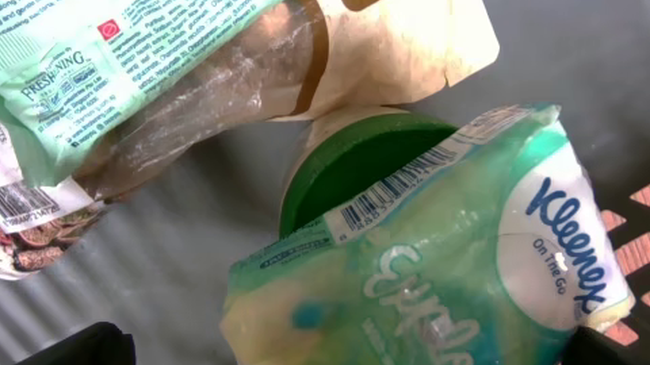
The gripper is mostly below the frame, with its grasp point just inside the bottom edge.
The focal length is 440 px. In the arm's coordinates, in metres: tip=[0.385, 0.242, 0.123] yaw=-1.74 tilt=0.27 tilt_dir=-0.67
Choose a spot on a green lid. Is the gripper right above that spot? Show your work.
Green lid: pixel (336, 168)
Going straight down, the gripper lands at: (332, 349)
Gap right in the image ≈ 0.003 m
Gap up in the image ≈ 0.037 m
Image right, in the arm's axes = (cos(yaw), sin(yaw)) = (cos(-1.74), sin(-1.74)) = (-0.168, -0.986)
Image up, in the arm's axes = (-sin(yaw), cos(yaw)) = (0.986, -0.168)
Move = gap right × image right + gap up × image up = 0.003 × (-0.168, -0.986) + 0.037 × (0.986, -0.168) = (0.036, -0.009) m
Goal = tip + move = (0.385, 0.242) + (0.036, -0.009) = (0.421, 0.233) m
Distance to move = √(0.036² + (-0.009)²) = 0.037 m
Lined up (within 0.02 m)? 0.037 ≥ 0.02, so no
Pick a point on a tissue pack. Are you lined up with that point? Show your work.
Tissue pack: pixel (444, 289)
Going straight down, the gripper lands at: (332, 349)
Gap right in the image ≈ 0.019 m
Gap up in the image ≈ 0.019 m
Image right, in the arm's axes = (cos(yaw), sin(yaw)) = (cos(-1.74), sin(-1.74)) = (-0.168, -0.986)
Image up, in the arm's axes = (-sin(yaw), cos(yaw)) = (0.986, -0.168)
Move = gap right × image right + gap up × image up = 0.019 × (-0.168, -0.986) + 0.019 × (0.986, -0.168) = (0.016, -0.022) m
Goal = tip + move = (0.385, 0.242) + (0.016, -0.022) = (0.401, 0.220) m
Distance to move = √(0.016² + (-0.022)²) = 0.027 m
Lined up (within 0.02 m)? 0.027 ≥ 0.02, so no
